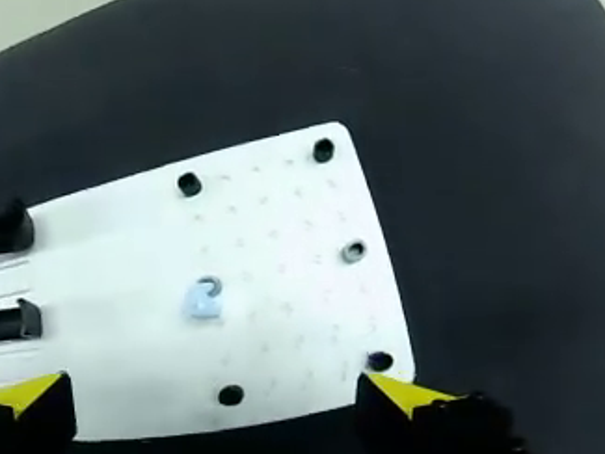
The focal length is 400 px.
Could you estimate how far the white board @ (268, 220) is from the camera? In metres, please. Answer in JSON. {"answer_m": 0.221}
What distance is the small pale blue earbud @ (203, 300) from the camera at? In metres, please. Answer in JSON. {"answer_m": 0.183}
Where along the depth axis is pixel (389, 280), counting from the camera? In metres, please. Answer in JSON. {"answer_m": 0.213}
Depth estimate for pixel (79, 270), please. In metres, please. Answer in JSON. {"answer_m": 0.210}
how far away is the small pale blue earbud @ (203, 300) from the white board @ (268, 220)
In metres, please. Answer in JSON. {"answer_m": 0.061}
